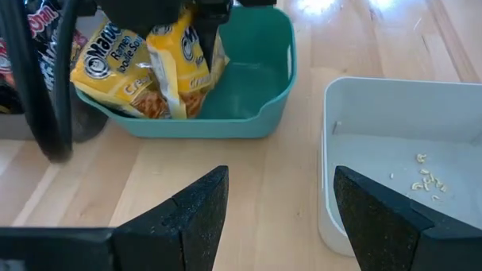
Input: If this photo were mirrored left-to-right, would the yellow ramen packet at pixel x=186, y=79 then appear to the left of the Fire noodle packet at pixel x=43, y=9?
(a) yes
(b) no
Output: a
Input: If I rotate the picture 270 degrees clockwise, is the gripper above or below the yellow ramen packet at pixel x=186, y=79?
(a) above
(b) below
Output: a
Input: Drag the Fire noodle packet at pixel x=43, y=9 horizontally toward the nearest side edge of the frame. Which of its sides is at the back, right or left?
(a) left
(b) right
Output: b
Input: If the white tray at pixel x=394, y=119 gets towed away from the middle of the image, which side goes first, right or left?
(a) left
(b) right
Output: b
